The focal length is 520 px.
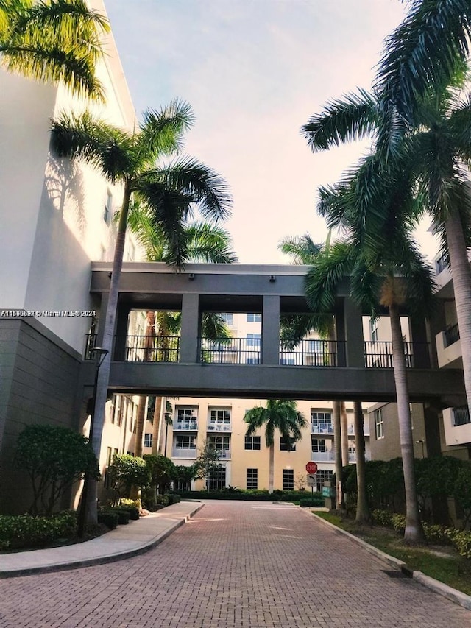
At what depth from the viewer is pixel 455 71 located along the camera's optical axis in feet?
38.9

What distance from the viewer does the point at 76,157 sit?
647 inches

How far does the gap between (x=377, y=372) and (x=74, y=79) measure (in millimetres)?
13316

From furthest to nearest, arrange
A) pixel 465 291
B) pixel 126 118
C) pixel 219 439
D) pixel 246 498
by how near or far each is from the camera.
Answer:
pixel 219 439
pixel 246 498
pixel 126 118
pixel 465 291

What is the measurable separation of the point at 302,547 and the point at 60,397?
28.4 feet

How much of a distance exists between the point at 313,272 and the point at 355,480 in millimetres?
9304

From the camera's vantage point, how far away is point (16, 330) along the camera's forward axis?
13.3m

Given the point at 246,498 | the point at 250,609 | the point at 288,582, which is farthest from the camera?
the point at 246,498

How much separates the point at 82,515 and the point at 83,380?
5.75 meters

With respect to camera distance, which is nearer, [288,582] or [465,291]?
[288,582]

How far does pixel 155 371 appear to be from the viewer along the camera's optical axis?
17.8 metres

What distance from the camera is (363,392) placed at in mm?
17484

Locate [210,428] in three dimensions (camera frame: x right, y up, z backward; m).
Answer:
(-2.67, -12.00, -54.41)

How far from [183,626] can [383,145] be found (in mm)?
9305

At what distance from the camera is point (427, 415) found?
19.0 meters

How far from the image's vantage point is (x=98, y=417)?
49.9 feet

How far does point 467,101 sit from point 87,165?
40.0 ft

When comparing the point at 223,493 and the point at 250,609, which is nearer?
the point at 250,609

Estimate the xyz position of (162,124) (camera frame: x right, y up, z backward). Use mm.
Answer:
(-2383, 6180, -16828)

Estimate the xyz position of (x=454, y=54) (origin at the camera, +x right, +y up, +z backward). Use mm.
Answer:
(4251, 5044, -10039)

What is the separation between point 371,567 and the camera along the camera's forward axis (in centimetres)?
1141

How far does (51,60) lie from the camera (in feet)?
48.2

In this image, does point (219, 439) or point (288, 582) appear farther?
point (219, 439)
